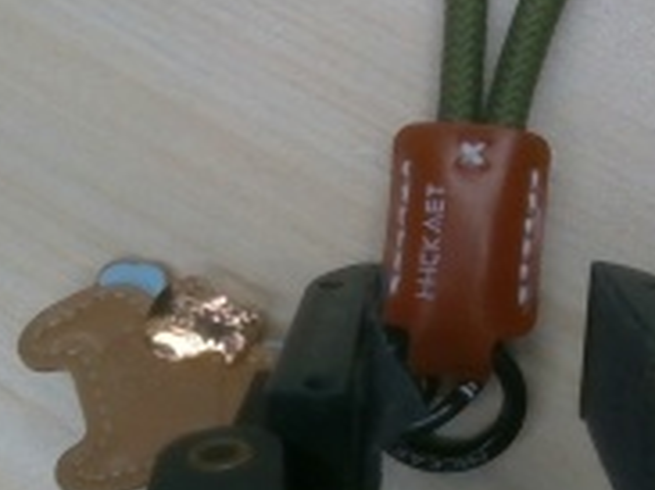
In this image, the depth of the green-corded keychain at pixel (470, 223) is roughly 12.2 centimetres.
The z-distance from the camera to pixel (456, 295) is 12.3 centimetres.
Looking through the camera, pixel (545, 380) is about 13.4 centimetres away.
The camera is separated from pixel (12, 295) by 15.5 centimetres.
Between pixel (348, 463) and pixel (177, 109), the one closer to the camera is pixel (348, 463).
The Euclidean distance from pixel (456, 295) to the green-corded keychain at pixel (470, 223) measures 1.2 centimetres.
Pixel (105, 409) and pixel (12, 295) sit about 3.0 centimetres from each other.
